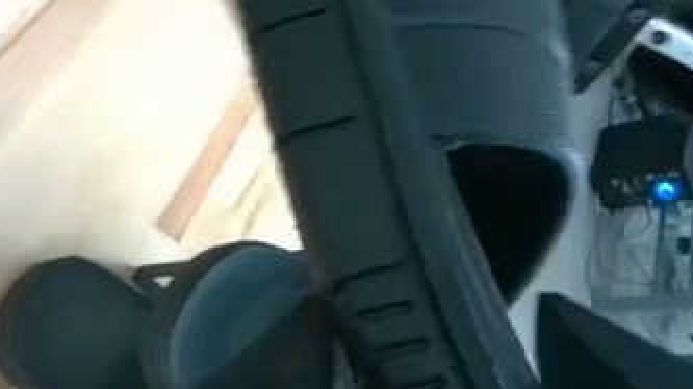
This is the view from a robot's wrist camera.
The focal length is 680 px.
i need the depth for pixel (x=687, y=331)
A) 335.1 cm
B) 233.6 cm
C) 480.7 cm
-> A)
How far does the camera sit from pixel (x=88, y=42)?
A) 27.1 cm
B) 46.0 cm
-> B)
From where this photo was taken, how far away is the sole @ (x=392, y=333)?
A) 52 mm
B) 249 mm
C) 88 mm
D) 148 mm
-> C)
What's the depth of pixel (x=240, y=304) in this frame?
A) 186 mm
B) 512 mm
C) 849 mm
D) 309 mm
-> D)
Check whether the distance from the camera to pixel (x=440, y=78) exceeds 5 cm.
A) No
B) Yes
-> B)
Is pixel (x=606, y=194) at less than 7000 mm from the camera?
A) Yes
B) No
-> A)
